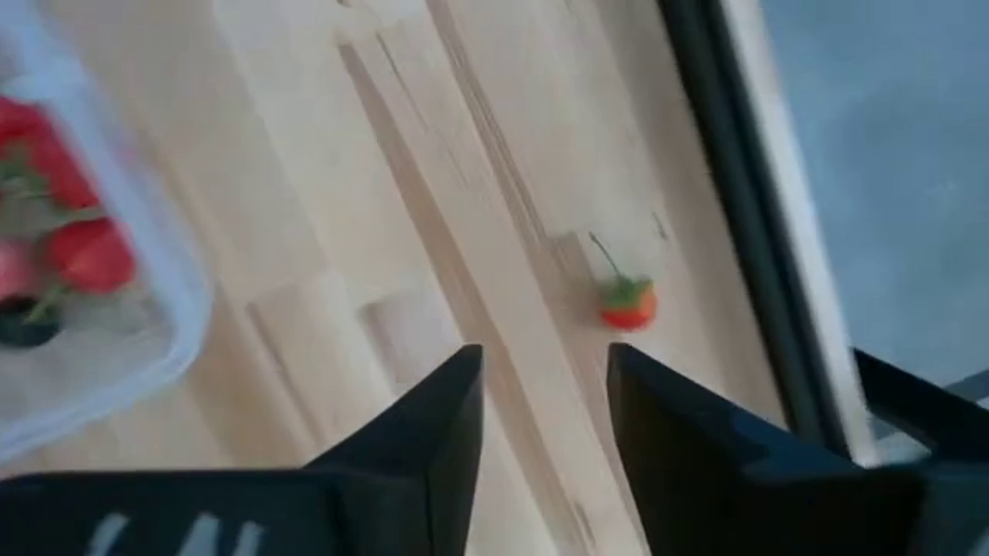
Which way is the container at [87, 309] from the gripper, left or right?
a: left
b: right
a
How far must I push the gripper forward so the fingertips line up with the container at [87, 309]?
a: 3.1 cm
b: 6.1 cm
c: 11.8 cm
c
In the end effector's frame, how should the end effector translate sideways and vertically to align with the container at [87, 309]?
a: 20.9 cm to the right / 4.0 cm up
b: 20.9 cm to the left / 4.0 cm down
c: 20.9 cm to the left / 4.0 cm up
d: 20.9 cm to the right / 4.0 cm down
b
